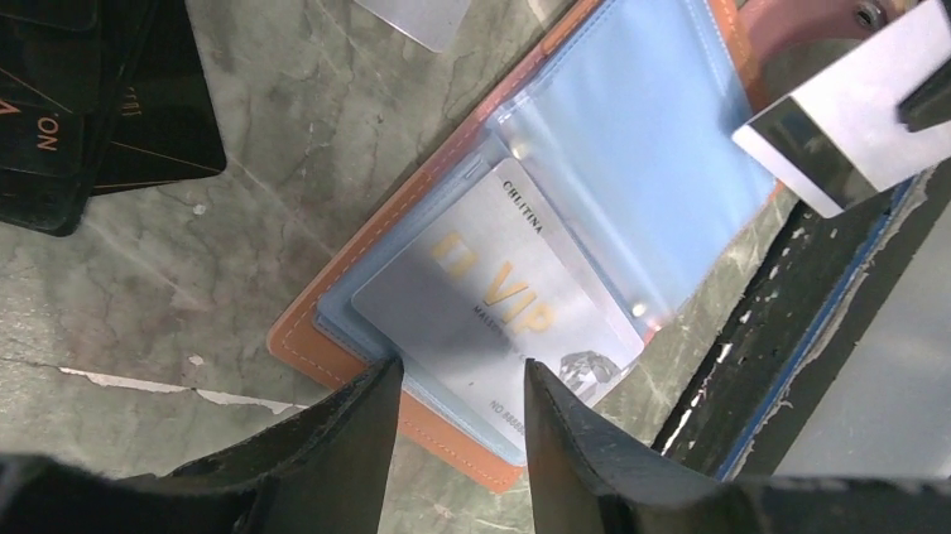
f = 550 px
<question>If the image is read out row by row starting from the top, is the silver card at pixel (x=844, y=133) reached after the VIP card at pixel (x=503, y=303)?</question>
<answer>No</answer>
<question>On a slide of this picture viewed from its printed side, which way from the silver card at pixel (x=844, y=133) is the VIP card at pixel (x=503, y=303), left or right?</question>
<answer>Left</answer>
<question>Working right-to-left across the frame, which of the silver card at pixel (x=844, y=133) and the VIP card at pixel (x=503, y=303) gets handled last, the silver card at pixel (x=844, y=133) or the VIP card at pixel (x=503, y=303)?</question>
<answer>The VIP card</answer>
